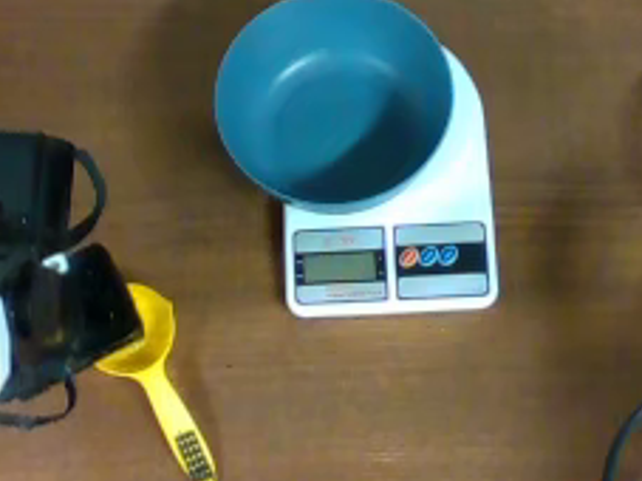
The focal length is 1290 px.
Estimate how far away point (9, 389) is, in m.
0.80
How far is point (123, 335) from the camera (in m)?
0.80
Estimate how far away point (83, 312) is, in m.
0.78
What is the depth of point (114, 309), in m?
0.81
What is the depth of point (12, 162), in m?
0.70
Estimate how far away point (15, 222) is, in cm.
69.4
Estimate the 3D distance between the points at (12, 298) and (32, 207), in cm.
9.0
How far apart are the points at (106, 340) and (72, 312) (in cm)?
5.3
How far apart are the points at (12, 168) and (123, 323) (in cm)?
14.8
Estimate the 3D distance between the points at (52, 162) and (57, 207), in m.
0.03
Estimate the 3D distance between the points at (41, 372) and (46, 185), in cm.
14.3
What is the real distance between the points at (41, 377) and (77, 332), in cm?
5.0
